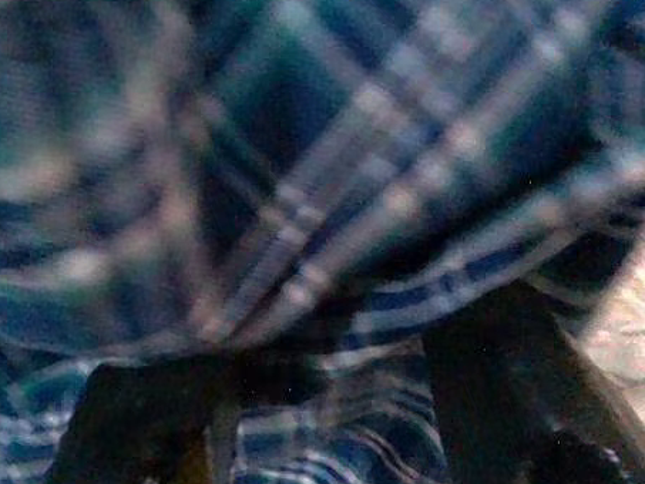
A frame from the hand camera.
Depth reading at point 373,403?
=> 0.097 m
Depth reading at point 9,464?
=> 0.100 m
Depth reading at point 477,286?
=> 0.063 m
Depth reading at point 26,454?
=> 0.096 m
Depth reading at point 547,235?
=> 0.063 m
